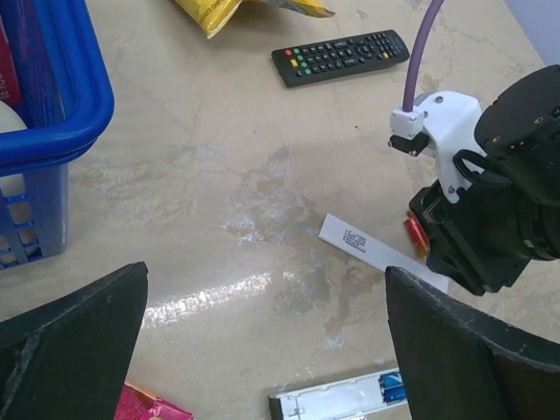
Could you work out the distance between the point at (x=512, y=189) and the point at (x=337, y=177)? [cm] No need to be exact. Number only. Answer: 19
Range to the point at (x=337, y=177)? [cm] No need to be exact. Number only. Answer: 43
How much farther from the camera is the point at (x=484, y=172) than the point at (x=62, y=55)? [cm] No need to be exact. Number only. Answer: 13
